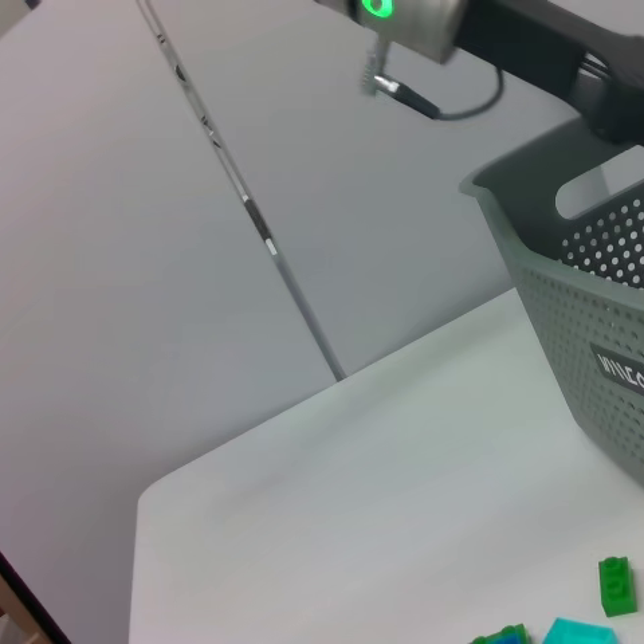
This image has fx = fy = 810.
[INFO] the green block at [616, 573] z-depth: 430 mm
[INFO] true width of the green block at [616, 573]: 18 mm
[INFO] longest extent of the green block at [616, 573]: 31 mm
